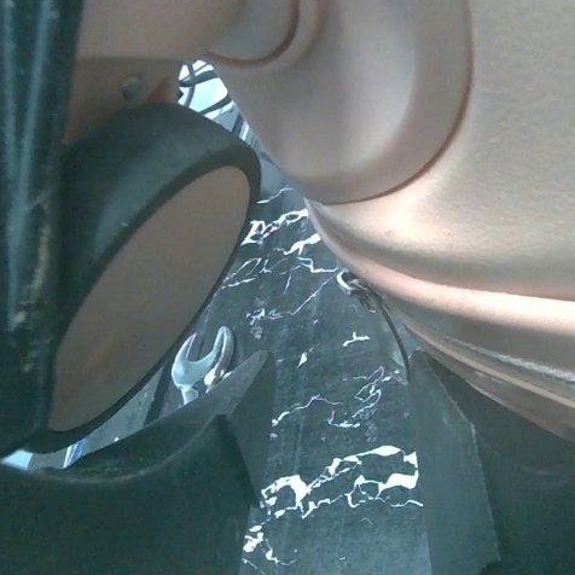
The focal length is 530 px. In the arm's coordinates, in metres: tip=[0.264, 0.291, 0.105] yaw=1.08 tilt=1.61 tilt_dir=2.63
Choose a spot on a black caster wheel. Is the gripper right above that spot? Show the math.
Black caster wheel: at (161, 170)
Going straight down, the gripper lands at: (459, 474)
Error right in the image: about 0.018 m (as if seen from straight overhead; perspective puts the point's pixel left of the landing spot)
Error up in the image: about -0.025 m (as if seen from straight overhead; perspective puts the point's pixel above the landing spot)
Image right, in the arm's axes = (cos(yaw), sin(yaw)) = (cos(1.08), sin(1.08)) = (0.471, 0.882)
Image up, in the arm's axes = (-sin(yaw), cos(yaw)) = (-0.882, 0.471)
Move = error right * image right + error up * image up = 0.018 * (0.471, 0.882) + (-0.025) * (-0.882, 0.471) = (0.031, 0.004) m
New position = tip + move = (0.264, 0.291) + (0.031, 0.004) = (0.295, 0.295) m
Distance to move = sqrt(0.031^2 + 0.004^2) = 0.031 m
Lined up (within 0.02 m)? 0.031 >= 0.02, so no
